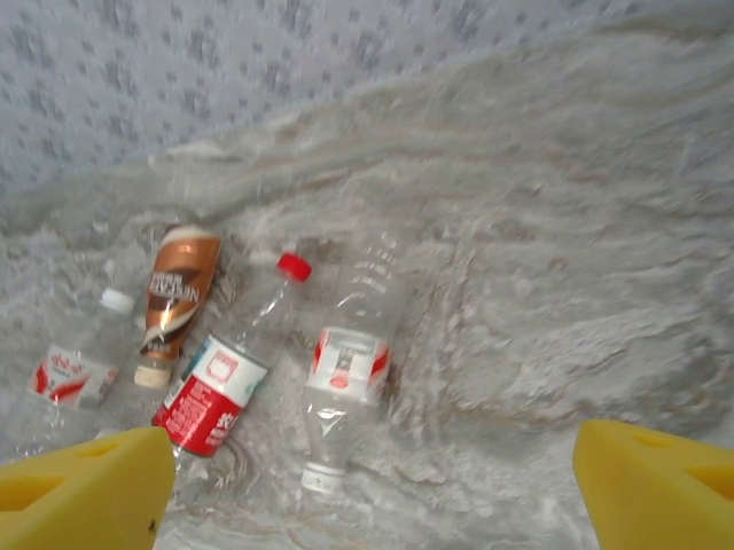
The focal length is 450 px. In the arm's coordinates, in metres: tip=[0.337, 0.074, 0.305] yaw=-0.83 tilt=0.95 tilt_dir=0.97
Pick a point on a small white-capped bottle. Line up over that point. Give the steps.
Small white-capped bottle: pixel (75, 372)
Spot straight below the gripper: (489, 484)
Offset right in the image ≈ -0.371 m
Offset up in the image ≈ 0.104 m
Image right, in the arm's axes = (cos(yaw), sin(yaw)) = (cos(-0.83), sin(-0.83)) = (0.675, -0.738)
Image up, in the arm's axes = (-sin(yaw), cos(yaw)) = (0.738, 0.675)
Move = offset right · image right + offset up · image up = -0.371 · (0.675, -0.738) + 0.104 · (0.738, 0.675) = (-0.174, 0.344) m
Target = tip + move = (0.337, 0.074) + (-0.174, 0.344) = (0.163, 0.418) m
Length of the move = √((-0.174)² + 0.344²) = 0.386 m
Lined up before the move (within 0.02 m)? 0.386 ≥ 0.02, so no
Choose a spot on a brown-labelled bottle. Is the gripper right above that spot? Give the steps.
Brown-labelled bottle: pixel (178, 292)
Spot straight below the gripper: (489, 484)
Offset right in the image ≈ -0.270 m
Offset up in the image ≈ 0.176 m
Image right, in the arm's axes = (cos(yaw), sin(yaw)) = (cos(-0.83), sin(-0.83)) = (0.675, -0.738)
Image up, in the arm's axes = (-sin(yaw), cos(yaw)) = (0.738, 0.675)
Move = offset right · image right + offset up · image up = -0.270 · (0.675, -0.738) + 0.176 · (0.738, 0.675) = (-0.052, 0.318) m
Target = tip + move = (0.337, 0.074) + (-0.052, 0.318) = (0.285, 0.392) m
Length of the move = √((-0.052)² + 0.318²) = 0.322 m
Lined up (within 0.02 m)? 0.322 ≥ 0.02, so no
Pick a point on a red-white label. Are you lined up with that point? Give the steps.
Red-white label: pixel (344, 367)
Spot straight below the gripper: (489, 484)
Offset right in the image ≈ -0.091 m
Offset up in the image ≈ 0.082 m
Image right, in the arm's axes = (cos(yaw), sin(yaw)) = (cos(-0.83), sin(-0.83)) = (0.675, -0.738)
Image up, in the arm's axes = (-sin(yaw), cos(yaw)) = (0.738, 0.675)
Move = offset right · image right + offset up · image up = -0.091 · (0.675, -0.738) + 0.082 · (0.738, 0.675) = (-0.001, 0.123) m
Target = tip + move = (0.337, 0.074) + (-0.001, 0.123) = (0.336, 0.197) m
Length of the move = √((-0.001)² + 0.123²) = 0.123 m
Lined up (within 0.02 m)? 0.123 ≥ 0.02, so no
